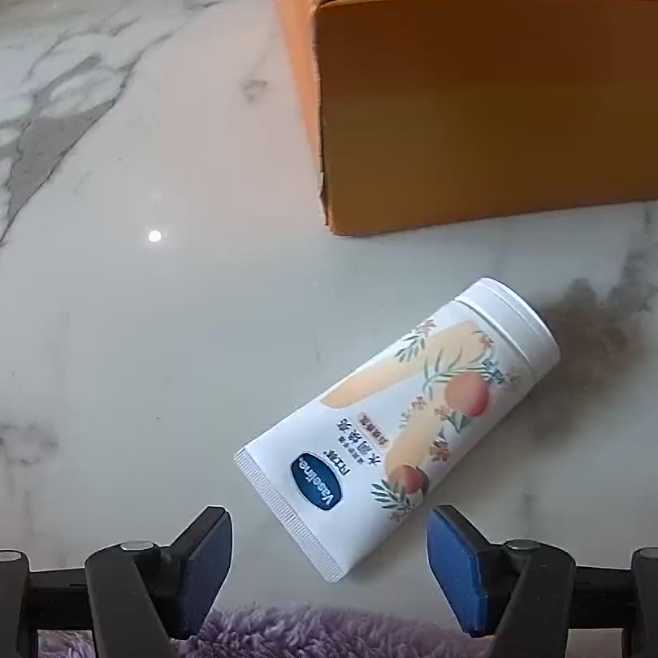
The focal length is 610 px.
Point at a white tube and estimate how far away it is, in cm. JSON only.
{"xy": [361, 457], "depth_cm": 19.0}
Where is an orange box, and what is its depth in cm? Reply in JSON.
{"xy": [613, 69], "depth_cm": 17.4}
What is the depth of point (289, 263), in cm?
24.7
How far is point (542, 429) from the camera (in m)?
0.21
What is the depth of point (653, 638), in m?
0.07
